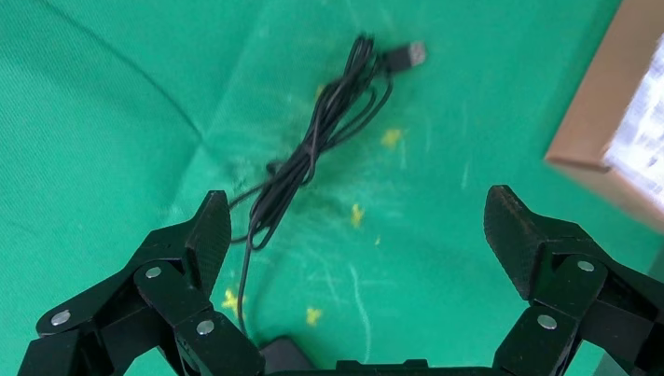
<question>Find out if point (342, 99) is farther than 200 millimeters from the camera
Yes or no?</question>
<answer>Yes.</answer>
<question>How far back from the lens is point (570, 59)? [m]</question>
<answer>Approximately 0.316 meters.</answer>
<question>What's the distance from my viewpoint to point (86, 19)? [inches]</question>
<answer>Approximately 8.0 inches.</answer>
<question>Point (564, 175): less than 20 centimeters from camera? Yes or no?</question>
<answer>No.</answer>
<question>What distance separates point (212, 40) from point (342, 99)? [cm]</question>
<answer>Approximately 8.4 centimeters.</answer>
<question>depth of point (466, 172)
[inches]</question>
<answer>Approximately 12.1 inches.</answer>
